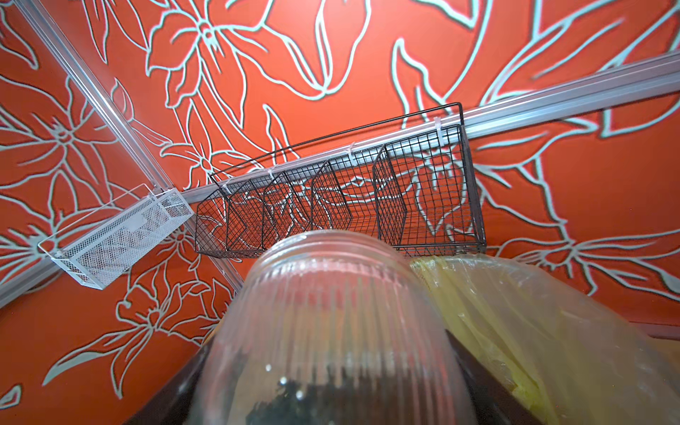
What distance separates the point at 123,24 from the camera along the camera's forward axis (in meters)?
0.48

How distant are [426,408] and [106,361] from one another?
2.888ft

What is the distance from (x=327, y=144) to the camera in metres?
0.45

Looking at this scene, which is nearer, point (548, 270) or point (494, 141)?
point (494, 141)

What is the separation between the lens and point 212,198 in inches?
27.14

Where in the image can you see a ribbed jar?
[331, 312]

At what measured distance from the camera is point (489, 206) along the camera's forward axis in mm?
400

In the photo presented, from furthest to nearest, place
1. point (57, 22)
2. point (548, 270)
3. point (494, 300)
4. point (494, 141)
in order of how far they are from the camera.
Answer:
point (57, 22)
point (548, 270)
point (494, 141)
point (494, 300)

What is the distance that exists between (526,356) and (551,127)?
0.874 feet

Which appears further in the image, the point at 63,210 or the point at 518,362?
the point at 63,210

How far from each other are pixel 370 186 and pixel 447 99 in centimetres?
19.2

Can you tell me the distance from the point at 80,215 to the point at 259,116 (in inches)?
21.11

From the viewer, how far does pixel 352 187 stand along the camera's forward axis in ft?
1.60

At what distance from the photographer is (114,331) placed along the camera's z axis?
2.069 ft

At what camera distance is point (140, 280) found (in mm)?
688

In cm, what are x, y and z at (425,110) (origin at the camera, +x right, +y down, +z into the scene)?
(13.7, -13.4, 35.2)

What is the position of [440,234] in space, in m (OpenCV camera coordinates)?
(0.212, 0.050, 0.468)

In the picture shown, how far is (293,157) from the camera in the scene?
19.83 inches
